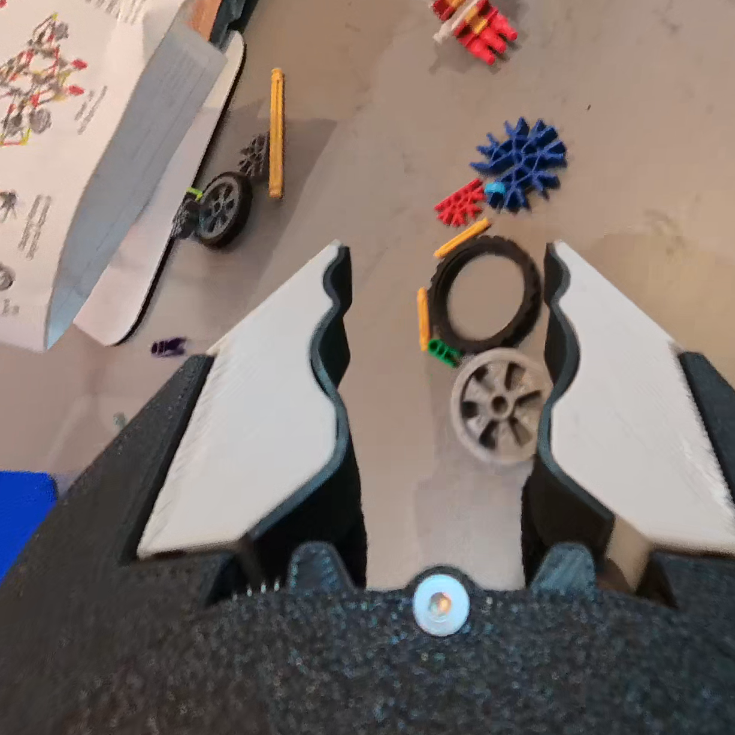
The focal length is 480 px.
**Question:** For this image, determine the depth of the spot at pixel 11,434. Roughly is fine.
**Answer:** 42 cm

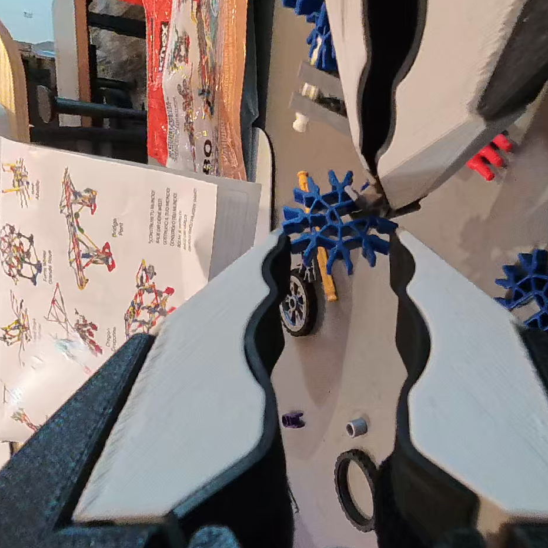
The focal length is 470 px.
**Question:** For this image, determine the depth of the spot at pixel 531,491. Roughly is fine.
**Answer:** 6 cm

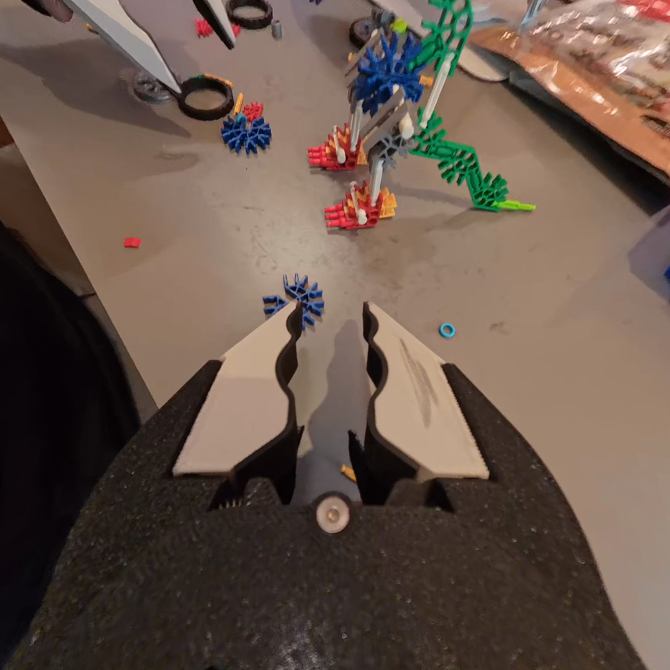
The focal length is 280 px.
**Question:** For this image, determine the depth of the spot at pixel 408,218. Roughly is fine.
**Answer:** 21 cm

